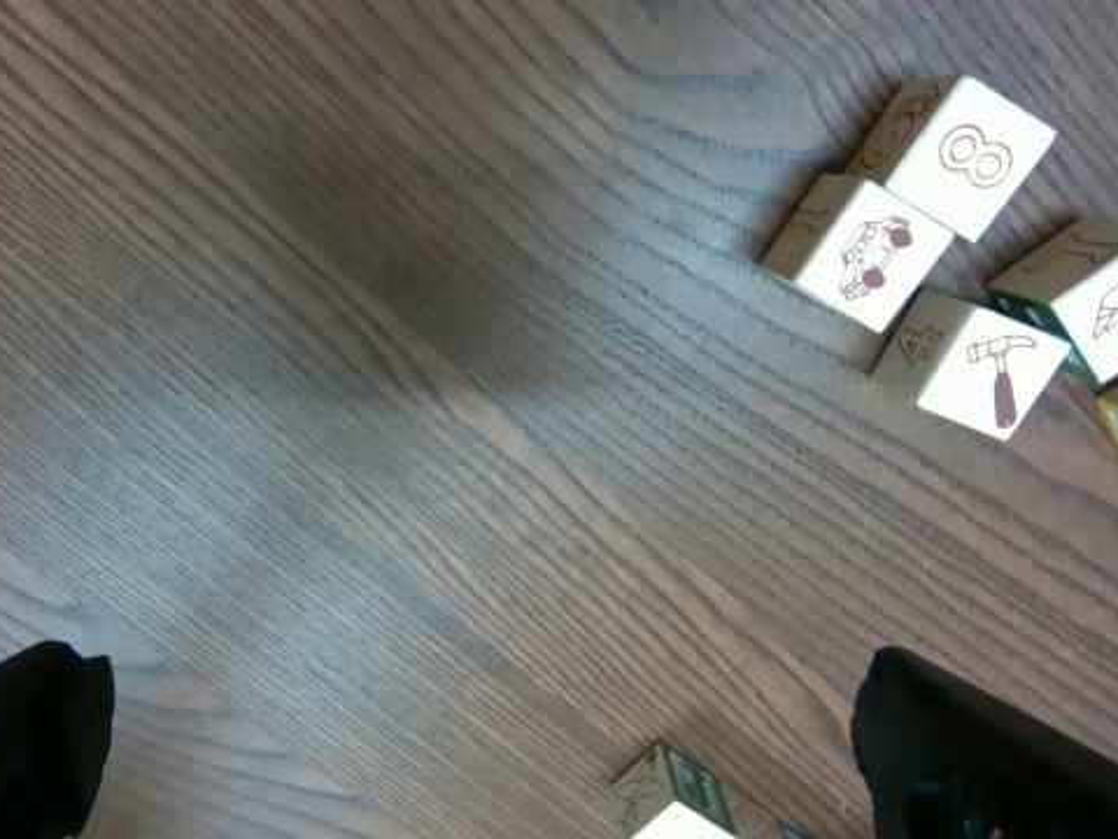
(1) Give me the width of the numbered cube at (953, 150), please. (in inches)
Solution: 1.5
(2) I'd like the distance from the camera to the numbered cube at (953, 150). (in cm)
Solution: 18.6
